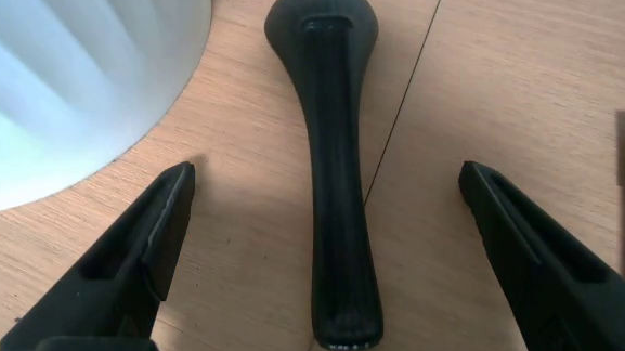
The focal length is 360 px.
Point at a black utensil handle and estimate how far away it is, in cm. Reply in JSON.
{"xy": [346, 303], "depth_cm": 11.5}
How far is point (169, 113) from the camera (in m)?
0.15
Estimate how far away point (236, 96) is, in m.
0.15
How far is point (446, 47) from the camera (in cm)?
16.0
